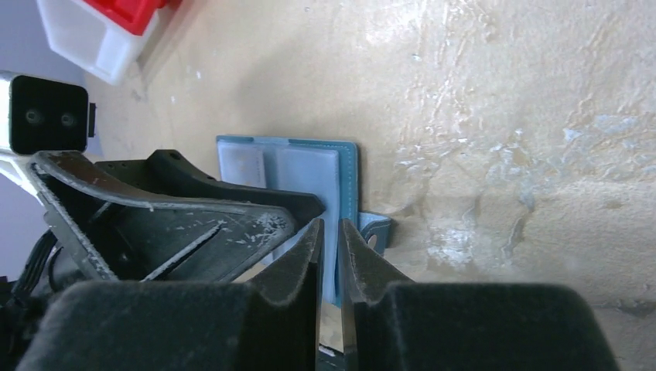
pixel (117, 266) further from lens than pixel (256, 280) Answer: Yes
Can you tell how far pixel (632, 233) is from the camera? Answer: 11.0 centimetres
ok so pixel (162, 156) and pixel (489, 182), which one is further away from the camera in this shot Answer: Pixel (162, 156)
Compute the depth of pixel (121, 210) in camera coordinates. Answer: 16.0 centimetres
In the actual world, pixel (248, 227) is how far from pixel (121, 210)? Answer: 6.5 centimetres
